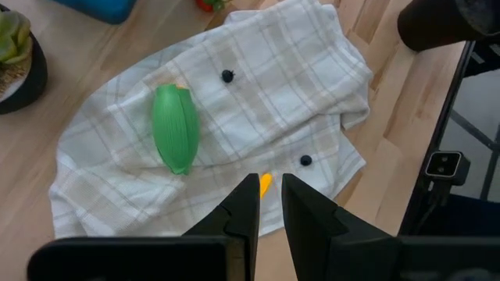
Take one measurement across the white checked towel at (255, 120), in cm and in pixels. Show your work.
Real span ≈ 41.6 cm
Edge pixels: (55, 225), (364, 63)
Span in the image = √((364 − 55)² + (225 − 63)²) = 349 px
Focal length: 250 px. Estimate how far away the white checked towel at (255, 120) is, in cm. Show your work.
Depth = focal length × real span ÷ span in the image = 250 × 41.6 ÷ 349 = 29.8 cm
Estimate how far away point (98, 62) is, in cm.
27.8
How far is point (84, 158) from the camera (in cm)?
24.6
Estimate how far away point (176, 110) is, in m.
0.243
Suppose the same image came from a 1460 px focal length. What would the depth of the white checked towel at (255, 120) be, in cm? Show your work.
Depth = focal length × real span ÷ span in the image = 1460 × 41.6 ÷ 349 = 174.0 cm
